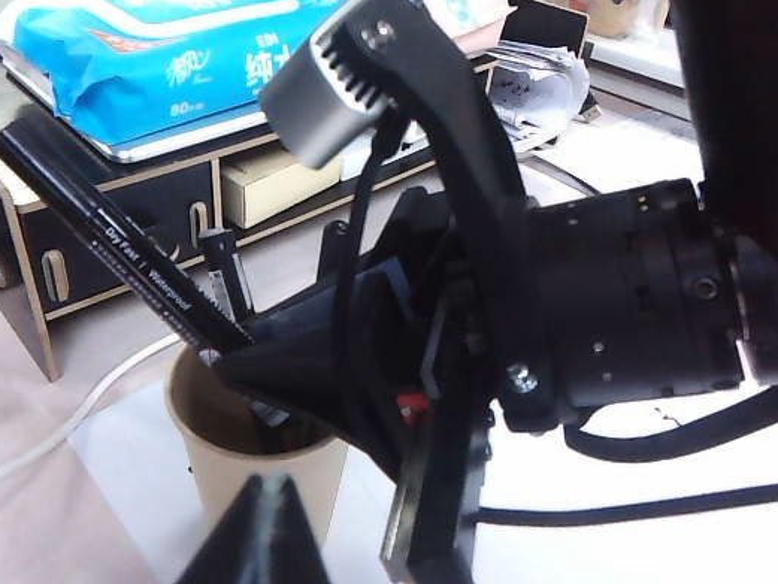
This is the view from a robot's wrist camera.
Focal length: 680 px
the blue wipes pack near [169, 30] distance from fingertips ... 31.2 cm
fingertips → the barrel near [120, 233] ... 14.5 cm
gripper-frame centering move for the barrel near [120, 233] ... left by 6.3 cm, down by 3.0 cm
